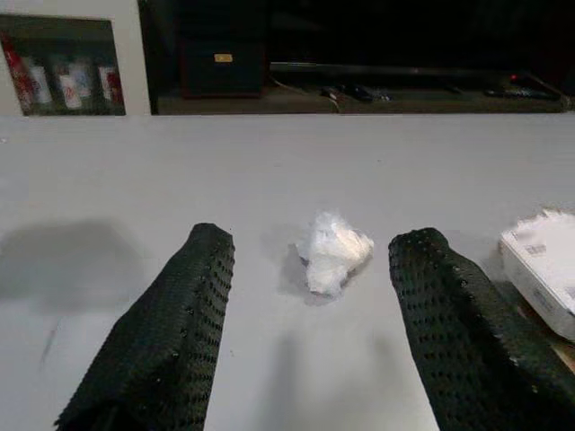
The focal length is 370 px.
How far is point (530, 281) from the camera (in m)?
0.241
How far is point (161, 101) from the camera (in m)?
0.999
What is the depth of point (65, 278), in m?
0.257
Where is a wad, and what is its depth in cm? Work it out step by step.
Position in the image: (330, 251)
Edges: (307, 285), (350, 227)
Span in the image = √((350 − 307)² + (285 − 227)²) = 72 px
Real span ≈ 5.2 cm
Distance = focal length × real span / span in the image = 370 × 5.2 / 72 = 26.7 cm
